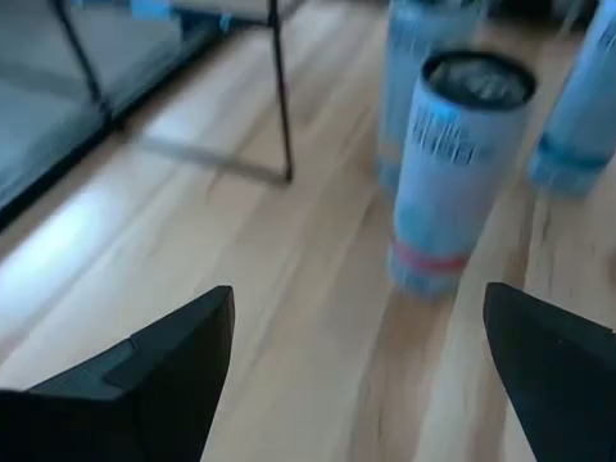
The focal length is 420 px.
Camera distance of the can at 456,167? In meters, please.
0.201 m

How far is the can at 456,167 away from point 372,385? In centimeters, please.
14.3 cm

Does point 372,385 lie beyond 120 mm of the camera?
yes

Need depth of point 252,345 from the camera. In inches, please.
11.0 in

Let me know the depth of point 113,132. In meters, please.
0.435 m

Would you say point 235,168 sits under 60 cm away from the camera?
yes

